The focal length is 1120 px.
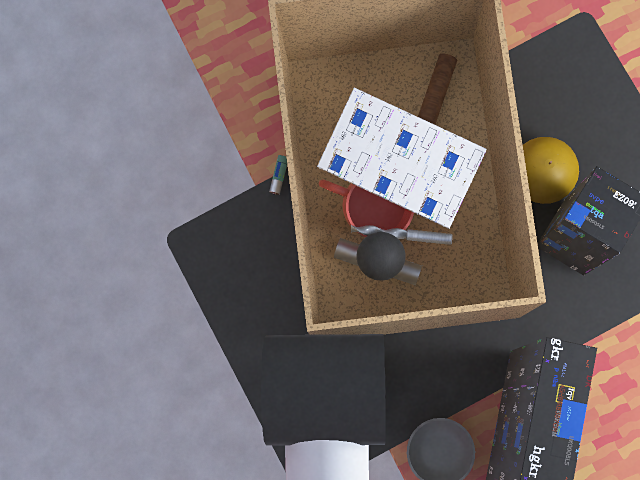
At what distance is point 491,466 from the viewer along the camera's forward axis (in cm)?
136.8

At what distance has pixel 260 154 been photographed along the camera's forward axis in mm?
1474

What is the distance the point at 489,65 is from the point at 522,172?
19.1 cm

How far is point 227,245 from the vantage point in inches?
57.38

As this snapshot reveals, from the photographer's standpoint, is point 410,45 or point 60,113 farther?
point 60,113

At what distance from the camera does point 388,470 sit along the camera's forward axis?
2040 millimetres

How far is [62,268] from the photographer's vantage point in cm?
212.1

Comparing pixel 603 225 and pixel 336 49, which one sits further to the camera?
pixel 336 49

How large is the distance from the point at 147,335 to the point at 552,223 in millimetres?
955

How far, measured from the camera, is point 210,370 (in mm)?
2081

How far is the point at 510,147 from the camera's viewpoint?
1278 millimetres

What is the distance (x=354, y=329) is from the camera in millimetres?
1274

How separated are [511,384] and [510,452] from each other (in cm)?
13.2

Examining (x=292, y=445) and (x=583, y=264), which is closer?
(x=292, y=445)

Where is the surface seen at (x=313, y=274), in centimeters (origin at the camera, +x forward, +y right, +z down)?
(143.0, -0.8, 4.4)

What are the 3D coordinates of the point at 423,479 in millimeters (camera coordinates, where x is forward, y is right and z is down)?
(1381, 127, 295)

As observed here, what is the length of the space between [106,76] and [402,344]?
3.320 feet
